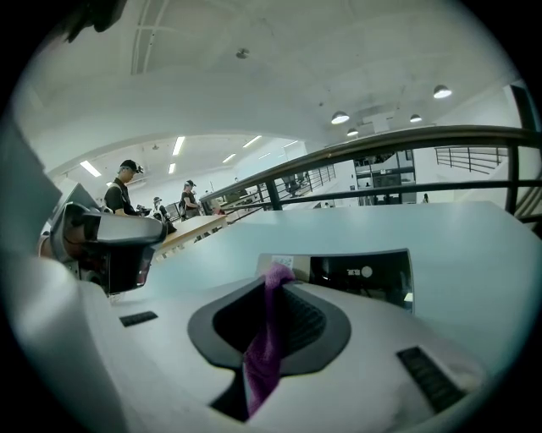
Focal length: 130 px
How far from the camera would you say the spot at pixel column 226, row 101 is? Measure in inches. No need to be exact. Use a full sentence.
The range from the camera to the spot at pixel column 226, row 101 is 78 inches.
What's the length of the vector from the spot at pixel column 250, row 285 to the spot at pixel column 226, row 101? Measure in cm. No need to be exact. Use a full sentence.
Going straight from the spot at pixel column 250, row 285 to the spot at pixel column 226, row 101 covers 308 centimetres.
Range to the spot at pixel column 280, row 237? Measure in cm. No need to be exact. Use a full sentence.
From the viewpoint of this photo, the spot at pixel column 280, row 237 is 43 centimetres away.
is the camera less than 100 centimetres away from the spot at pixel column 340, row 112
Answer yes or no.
No.
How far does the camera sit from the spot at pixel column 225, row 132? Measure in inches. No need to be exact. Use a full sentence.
From where the picture was taken, the spot at pixel column 225, row 132 is about 90 inches away.
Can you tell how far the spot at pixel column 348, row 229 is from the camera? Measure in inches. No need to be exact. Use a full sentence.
The z-distance from the camera to the spot at pixel column 348, row 229 is 14 inches.
